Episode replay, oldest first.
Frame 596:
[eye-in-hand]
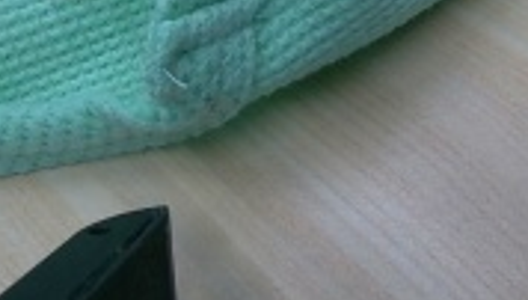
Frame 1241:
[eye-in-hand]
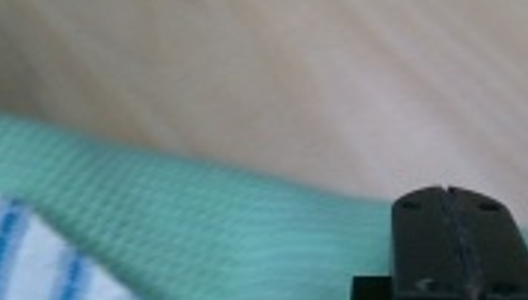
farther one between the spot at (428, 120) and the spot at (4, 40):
The spot at (4, 40).
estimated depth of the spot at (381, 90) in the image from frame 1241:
7 inches.
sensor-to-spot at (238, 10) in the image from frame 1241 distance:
8 inches.
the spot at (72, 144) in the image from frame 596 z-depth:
5 inches.
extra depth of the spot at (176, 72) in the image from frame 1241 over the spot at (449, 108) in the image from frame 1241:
1 inch.
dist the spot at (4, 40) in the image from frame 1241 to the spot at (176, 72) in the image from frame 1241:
2 inches.
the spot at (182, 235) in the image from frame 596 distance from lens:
5 inches.
